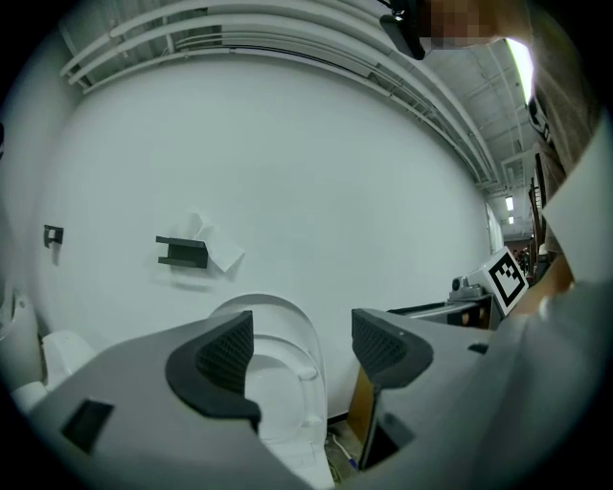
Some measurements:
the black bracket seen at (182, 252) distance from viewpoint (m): 0.428
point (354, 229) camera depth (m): 0.669
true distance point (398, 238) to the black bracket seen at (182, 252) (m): 1.032
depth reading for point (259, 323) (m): 0.368
